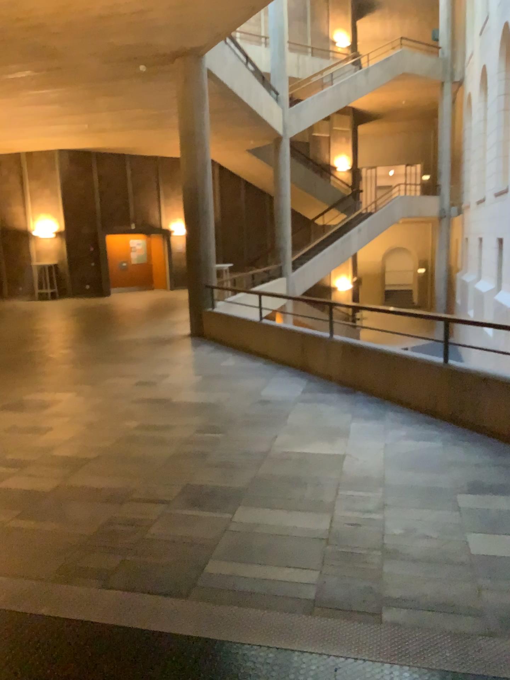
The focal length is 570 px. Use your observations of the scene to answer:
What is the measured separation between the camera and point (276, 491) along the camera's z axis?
3.79m

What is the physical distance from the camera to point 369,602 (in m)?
2.60

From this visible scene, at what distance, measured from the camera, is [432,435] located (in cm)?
472

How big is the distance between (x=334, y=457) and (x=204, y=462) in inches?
39.0

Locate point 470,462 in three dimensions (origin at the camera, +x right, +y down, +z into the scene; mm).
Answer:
(1582, 949, 4168)

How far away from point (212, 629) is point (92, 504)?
1.51m

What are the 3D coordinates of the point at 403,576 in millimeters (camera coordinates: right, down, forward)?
(737, 1199, 2801)

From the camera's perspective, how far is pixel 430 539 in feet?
10.3

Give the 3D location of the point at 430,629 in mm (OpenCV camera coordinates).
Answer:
(746, 1255, 2408)

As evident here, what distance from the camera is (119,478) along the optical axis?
4.05 metres

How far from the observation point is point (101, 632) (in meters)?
2.44

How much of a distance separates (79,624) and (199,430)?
8.33 ft

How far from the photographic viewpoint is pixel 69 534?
3.30m

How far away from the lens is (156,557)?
3021 mm

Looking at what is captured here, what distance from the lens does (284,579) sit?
9.23ft

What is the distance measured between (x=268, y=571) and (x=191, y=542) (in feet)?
1.69
